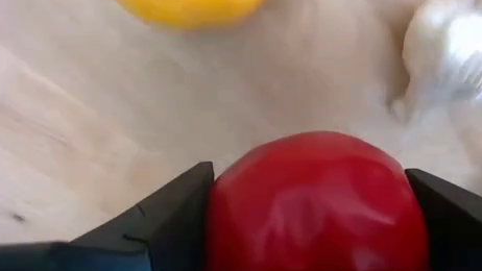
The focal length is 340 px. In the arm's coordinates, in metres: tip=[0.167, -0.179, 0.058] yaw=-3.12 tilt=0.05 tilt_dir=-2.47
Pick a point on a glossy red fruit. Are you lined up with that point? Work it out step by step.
Glossy red fruit: at (315, 216)
Spot straight below the gripper: (318, 180)
Offset right in the picture ≈ -0.005 m
Offset up in the picture ≈ 0.007 m (measured parallel to the ground, though from here the point appears below the landing spot)
Picture right, in the arm's axes = (cos(yaw), sin(yaw)) = (cos(-3.12), sin(-3.12)) = (-1.000, -0.022)
Picture up, in the arm's axes = (-sin(yaw), cos(yaw)) = (0.022, -1.000)
Move = offset right × picture right + offset up × picture up = -0.005 × (-1.000, -0.022) + 0.007 × (0.022, -1.000) = (0.005, -0.007) m
New position = tip + move = (0.167, -0.179) + (0.005, -0.007) = (0.172, -0.186) m
Length of the move = √(0.005² + (-0.007)²) = 0.009 m
Lined up (within 0.02 m)? 0.009 < 0.02, so yes
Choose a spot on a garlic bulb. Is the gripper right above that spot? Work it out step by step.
Garlic bulb: at (465, 37)
Spot straight below the gripper: (318, 180)
Offset right in the picture ≈ 0.055 m
Offset up in the picture ≈ 0.043 m
Picture right, in the arm's axes = (cos(yaw), sin(yaw)) = (cos(-3.12), sin(-3.12)) = (-1.000, -0.022)
Picture up, in the arm's axes = (-sin(yaw), cos(yaw)) = (0.022, -1.000)
Move = offset right × picture right + offset up × picture up = 0.055 × (-1.000, -0.022) + 0.043 × (0.022, -1.000) = (-0.054, -0.044) m
New position = tip + move = (0.167, -0.179) + (-0.054, -0.044) = (0.113, -0.223) m
Length of the move = √((-0.054)² + (-0.044)²) = 0.070 m
Lined up (within 0.02 m)? 0.070 ≥ 0.02, so no
